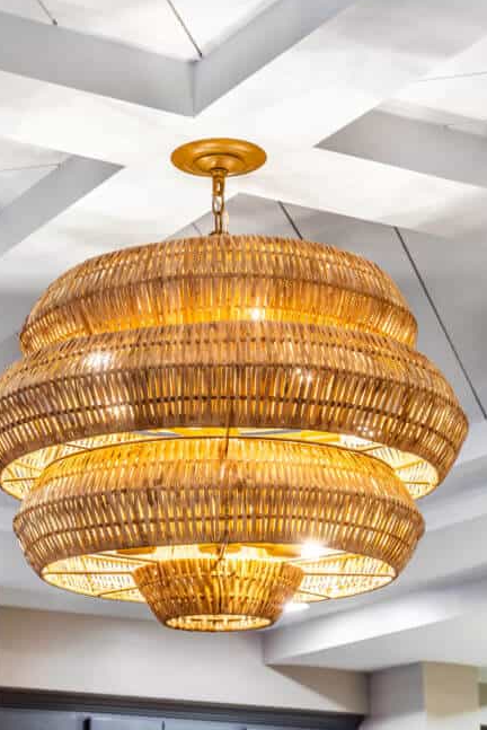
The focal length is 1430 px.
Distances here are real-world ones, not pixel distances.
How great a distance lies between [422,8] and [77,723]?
151 inches

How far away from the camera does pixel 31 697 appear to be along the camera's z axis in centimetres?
495

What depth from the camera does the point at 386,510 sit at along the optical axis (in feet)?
5.80

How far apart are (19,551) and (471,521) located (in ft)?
4.27

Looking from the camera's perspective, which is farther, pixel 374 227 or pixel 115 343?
pixel 374 227

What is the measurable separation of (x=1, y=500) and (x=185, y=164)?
2.15 meters

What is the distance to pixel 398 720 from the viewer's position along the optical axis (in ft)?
18.0

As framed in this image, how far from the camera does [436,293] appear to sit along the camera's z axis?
2855 millimetres

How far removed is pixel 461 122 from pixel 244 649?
3.61m

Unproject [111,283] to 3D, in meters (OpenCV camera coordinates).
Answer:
(-0.16, -0.10, 1.78)

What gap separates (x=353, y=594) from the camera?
1.99 m

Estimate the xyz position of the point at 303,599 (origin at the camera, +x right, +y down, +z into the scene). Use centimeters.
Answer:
(8, 33, 199)

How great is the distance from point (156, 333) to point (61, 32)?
17.0 inches

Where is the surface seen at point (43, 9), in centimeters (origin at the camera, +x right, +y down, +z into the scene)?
(-25, -45, 181)

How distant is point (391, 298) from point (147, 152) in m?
0.42

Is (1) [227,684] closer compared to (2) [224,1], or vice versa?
(2) [224,1]

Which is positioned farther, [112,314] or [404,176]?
[404,176]

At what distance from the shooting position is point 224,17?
1.85 metres

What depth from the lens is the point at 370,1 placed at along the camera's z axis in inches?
63.7

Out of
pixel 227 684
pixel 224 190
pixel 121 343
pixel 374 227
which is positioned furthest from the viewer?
pixel 227 684

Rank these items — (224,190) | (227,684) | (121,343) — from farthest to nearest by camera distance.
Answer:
(227,684) → (224,190) → (121,343)

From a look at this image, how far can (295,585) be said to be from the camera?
74.8 inches

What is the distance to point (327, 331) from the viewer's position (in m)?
1.71
